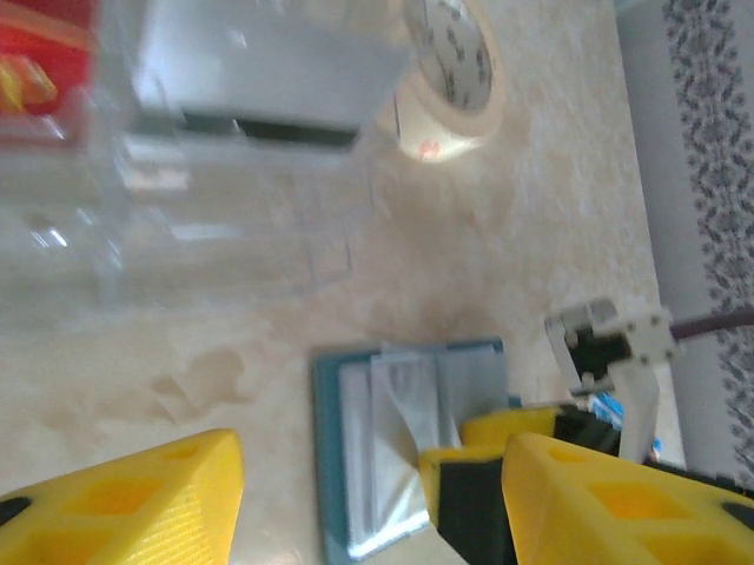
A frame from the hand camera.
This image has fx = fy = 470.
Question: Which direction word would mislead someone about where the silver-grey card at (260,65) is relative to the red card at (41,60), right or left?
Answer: Left.

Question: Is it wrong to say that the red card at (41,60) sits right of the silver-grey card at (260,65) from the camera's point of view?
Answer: Yes.

